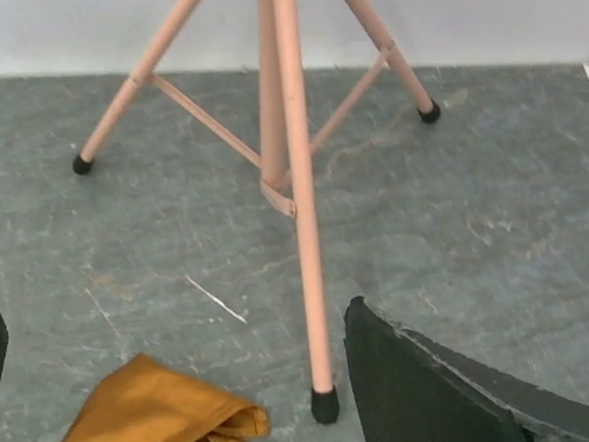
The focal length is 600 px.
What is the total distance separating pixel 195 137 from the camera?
2.063ft

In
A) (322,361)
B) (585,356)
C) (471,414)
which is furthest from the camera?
(585,356)

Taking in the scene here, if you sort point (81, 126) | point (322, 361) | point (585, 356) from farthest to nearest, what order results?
point (81, 126), point (585, 356), point (322, 361)

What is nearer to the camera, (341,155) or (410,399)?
(410,399)

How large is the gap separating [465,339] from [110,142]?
390 millimetres

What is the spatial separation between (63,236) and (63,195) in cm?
5.3

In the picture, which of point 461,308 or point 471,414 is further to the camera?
point 461,308

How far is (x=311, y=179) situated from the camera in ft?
1.268

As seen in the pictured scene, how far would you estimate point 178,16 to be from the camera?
424 mm

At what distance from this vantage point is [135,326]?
479mm

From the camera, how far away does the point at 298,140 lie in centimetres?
37.7

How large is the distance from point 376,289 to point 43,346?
0.912 ft

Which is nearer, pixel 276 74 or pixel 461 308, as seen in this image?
pixel 276 74

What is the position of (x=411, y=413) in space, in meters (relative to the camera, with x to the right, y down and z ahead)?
(0.020, 0.035, 0.112)

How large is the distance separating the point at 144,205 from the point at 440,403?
1.627 ft

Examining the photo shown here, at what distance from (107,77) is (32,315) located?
1.084 ft

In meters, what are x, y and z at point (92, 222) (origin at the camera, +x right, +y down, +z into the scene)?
(-0.192, 0.001, 0.550)

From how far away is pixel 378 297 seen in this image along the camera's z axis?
508mm

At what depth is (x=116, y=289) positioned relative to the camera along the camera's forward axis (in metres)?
0.503

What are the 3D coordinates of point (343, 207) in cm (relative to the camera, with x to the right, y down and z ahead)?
(4.1, -1.2, 57.0)

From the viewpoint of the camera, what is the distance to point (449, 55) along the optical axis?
724mm

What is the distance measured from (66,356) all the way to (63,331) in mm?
24

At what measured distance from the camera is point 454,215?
0.567 metres
